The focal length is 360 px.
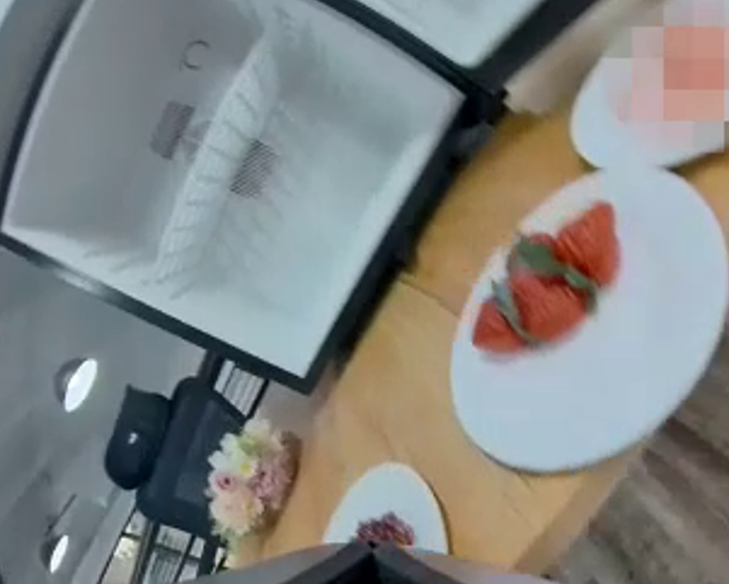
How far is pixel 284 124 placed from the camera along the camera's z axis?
572 mm

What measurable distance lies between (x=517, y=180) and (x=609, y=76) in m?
0.108

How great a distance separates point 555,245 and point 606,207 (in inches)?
1.12

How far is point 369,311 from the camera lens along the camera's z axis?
0.490 meters

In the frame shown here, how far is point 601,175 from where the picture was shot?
0.597ft

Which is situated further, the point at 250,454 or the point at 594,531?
the point at 594,531

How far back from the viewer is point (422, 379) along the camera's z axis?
0.274m

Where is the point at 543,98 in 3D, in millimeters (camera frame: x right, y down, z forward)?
(168, -192, 326)

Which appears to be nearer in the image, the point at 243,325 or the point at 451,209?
the point at 451,209

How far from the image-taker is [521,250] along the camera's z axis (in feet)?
0.542

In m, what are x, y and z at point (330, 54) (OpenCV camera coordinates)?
(-0.043, -0.300, 0.442)

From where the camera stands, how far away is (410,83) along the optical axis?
0.418 m

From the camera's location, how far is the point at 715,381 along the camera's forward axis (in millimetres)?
632

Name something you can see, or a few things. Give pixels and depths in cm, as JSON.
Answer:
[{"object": "strawberry plate", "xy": [594, 330], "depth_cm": 14.1}]

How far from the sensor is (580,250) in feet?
0.463

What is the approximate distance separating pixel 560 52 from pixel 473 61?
0.445 feet

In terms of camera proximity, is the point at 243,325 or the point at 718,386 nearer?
the point at 243,325

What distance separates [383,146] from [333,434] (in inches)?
17.76
